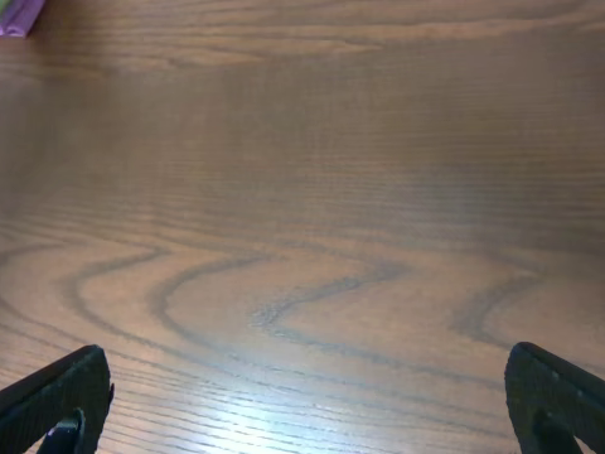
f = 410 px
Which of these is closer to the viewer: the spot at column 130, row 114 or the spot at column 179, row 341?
spot at column 179, row 341
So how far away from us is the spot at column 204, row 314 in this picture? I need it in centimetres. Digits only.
31.6
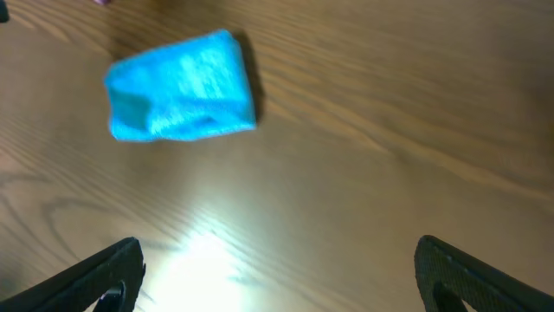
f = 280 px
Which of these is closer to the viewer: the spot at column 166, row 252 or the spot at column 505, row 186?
spot at column 505, row 186
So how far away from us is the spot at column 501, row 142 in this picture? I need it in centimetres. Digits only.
27.5
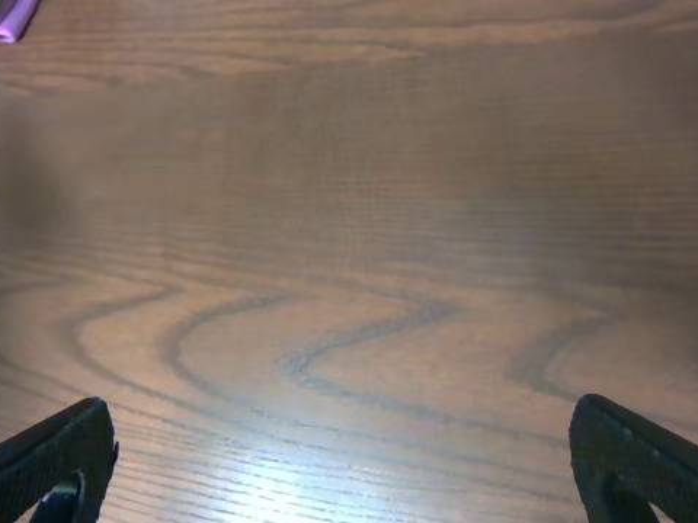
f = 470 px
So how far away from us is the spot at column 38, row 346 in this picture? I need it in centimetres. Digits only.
35.9
